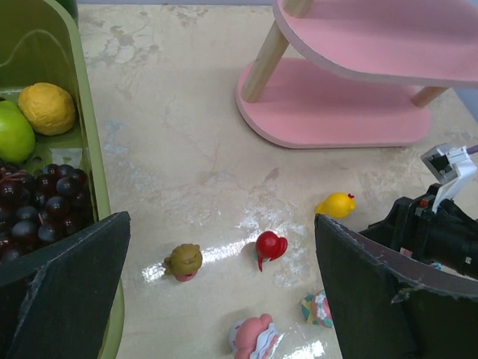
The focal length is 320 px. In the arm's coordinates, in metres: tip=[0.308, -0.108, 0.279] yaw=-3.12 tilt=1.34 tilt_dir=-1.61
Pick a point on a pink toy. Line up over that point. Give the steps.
Pink toy: pixel (253, 336)
Going straight down, the gripper lands at: (171, 289)
Offset right in the picture ≈ 0.085 m
Offset up in the picture ≈ -0.050 m
Picture right, in the arm's axes = (cos(yaw), sin(yaw)) = (cos(-3.12), sin(-3.12)) = (-1.000, -0.022)
Picture up, in the arm's axes = (-sin(yaw), cos(yaw)) = (0.022, -1.000)
Move = offset right × picture right + offset up × picture up = 0.085 × (-1.000, -0.022) + (-0.050) × (0.022, -1.000) = (-0.086, 0.048) m
Goal = tip + move = (0.308, -0.108) + (-0.086, 0.048) = (0.222, -0.060) m
Distance to move = √((-0.086)² + 0.048²) = 0.098 m
Lined up before moving (within 0.02 m)? 0.098 ≥ 0.02, so no
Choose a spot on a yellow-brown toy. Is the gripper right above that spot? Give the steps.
Yellow-brown toy: pixel (183, 265)
Going straight down, the gripper lands at: (171, 289)
Offset right in the picture ≈ 0.006 m
Offset up in the picture ≈ 0.020 m
Picture right, in the arm's axes = (cos(yaw), sin(yaw)) = (cos(-3.12), sin(-3.12)) = (-1.000, -0.022)
Picture up, in the arm's axes = (-sin(yaw), cos(yaw)) = (0.022, -1.000)
Move = offset right × picture right + offset up × picture up = 0.006 × (-1.000, -0.022) + 0.020 × (0.022, -1.000) = (-0.006, -0.020) m
Goal = tip + move = (0.308, -0.108) + (-0.006, -0.020) = (0.302, -0.128) m
Distance to move = √((-0.006)² + (-0.020)²) = 0.021 m
Lined up (within 0.02 m)? 0.021 ≥ 0.02, so no
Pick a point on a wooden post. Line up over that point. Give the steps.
Wooden post: pixel (296, 2)
Going straight down, the gripper lands at: (171, 289)
Offset right in the picture ≈ 0.090 m
Offset up in the picture ≈ 0.269 m
Picture right, in the arm's axes = (cos(yaw), sin(yaw)) = (cos(-3.12), sin(-3.12)) = (-1.000, -0.022)
Picture up, in the arm's axes = (-sin(yaw), cos(yaw)) = (0.022, -1.000)
Move = offset right × picture right + offset up × picture up = 0.090 × (-1.000, -0.022) + 0.269 × (0.022, -1.000) = (-0.084, -0.271) m
Goal = tip + move = (0.308, -0.108) + (-0.084, -0.271) = (0.224, -0.379) m
Distance to move = √((-0.084)² + (-0.271)²) = 0.284 m
Lined up before moving (within 0.02 m)? 0.284 ≥ 0.02, so no
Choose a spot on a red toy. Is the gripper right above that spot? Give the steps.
Red toy: pixel (269, 247)
Going straight down, the gripper lands at: (171, 289)
Offset right in the picture ≈ 0.110 m
Offset up in the picture ≈ 0.047 m
Picture right, in the arm's axes = (cos(yaw), sin(yaw)) = (cos(-3.12), sin(-3.12)) = (-1.000, -0.022)
Picture up, in the arm's axes = (-sin(yaw), cos(yaw)) = (0.022, -1.000)
Move = offset right × picture right + offset up × picture up = 0.110 × (-1.000, -0.022) + 0.047 × (0.022, -1.000) = (-0.109, -0.049) m
Goal = tip + move = (0.308, -0.108) + (-0.109, -0.049) = (0.199, -0.157) m
Distance to move = √((-0.109)² + (-0.049)²) = 0.120 m
Lined up (within 0.02 m)? 0.120 ≥ 0.02, so no
